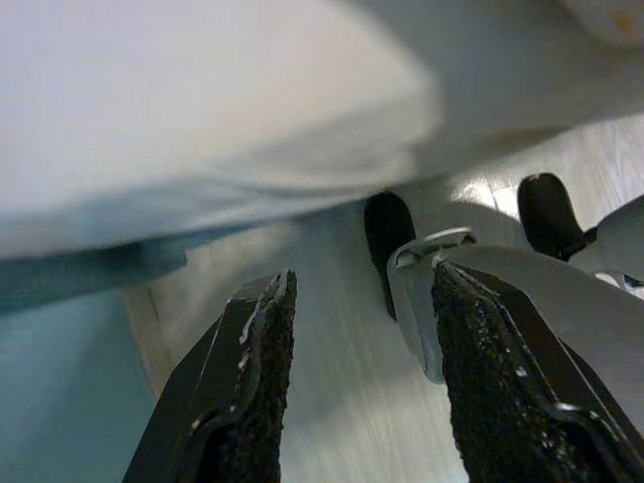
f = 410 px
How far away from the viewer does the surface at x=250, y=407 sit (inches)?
approx. 2.6 in
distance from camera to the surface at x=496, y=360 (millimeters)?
approx. 73 mm
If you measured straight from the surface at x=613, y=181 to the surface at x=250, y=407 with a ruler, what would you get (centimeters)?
approx. 72.2 cm
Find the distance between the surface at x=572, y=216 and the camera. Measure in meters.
approx. 0.586 m
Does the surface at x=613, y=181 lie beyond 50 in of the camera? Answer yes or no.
no
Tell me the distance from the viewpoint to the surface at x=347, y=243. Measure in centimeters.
approx. 63.6 cm
